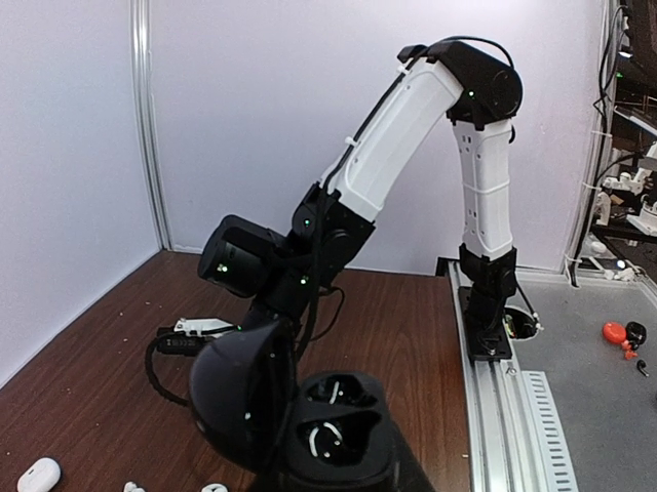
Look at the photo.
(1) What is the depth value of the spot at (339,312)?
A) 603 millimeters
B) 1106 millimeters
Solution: A)
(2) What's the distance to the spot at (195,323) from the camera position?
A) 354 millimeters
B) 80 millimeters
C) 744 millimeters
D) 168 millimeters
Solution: A)
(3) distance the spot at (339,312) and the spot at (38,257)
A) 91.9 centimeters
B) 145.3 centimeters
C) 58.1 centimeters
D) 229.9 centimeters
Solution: C)
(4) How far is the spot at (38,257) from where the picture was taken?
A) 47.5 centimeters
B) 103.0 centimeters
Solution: A)
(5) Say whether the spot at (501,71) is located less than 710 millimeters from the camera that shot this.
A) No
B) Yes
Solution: B)
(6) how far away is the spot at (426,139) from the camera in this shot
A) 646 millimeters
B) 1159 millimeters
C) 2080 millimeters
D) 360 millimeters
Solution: A)
